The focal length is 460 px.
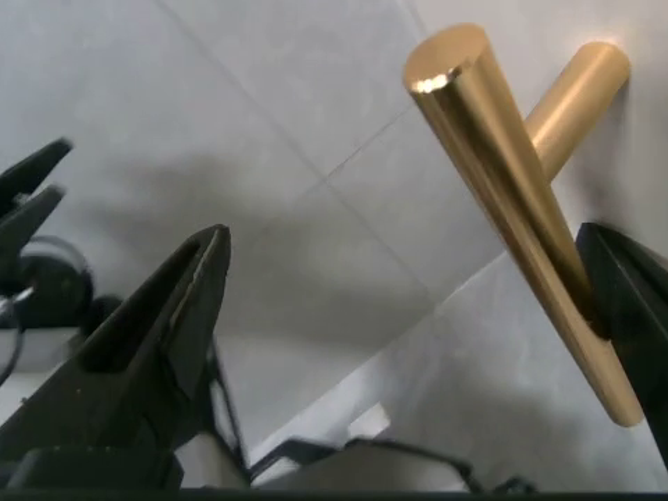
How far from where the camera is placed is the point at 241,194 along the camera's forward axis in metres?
0.66

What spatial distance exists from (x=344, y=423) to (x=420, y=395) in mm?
188

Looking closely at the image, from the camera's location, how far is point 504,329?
75.5 centimetres

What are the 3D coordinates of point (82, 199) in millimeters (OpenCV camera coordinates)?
(-332, -68, 629)

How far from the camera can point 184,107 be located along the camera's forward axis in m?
0.57

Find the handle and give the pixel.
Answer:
(526,209)

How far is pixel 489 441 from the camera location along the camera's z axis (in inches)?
26.72

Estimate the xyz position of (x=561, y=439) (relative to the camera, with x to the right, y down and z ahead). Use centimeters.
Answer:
(31.9, 26.4, 60.5)

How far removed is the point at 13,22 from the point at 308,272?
47.9 cm

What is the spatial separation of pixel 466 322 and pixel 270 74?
539mm

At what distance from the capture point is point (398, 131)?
2.097 ft

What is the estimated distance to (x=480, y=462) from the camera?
68.1cm

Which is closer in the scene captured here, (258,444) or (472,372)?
(472,372)

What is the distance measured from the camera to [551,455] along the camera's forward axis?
602 millimetres

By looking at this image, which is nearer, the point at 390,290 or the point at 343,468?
the point at 343,468

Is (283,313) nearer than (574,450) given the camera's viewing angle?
No

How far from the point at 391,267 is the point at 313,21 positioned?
0.42 m

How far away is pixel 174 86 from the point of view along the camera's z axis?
0.55 meters
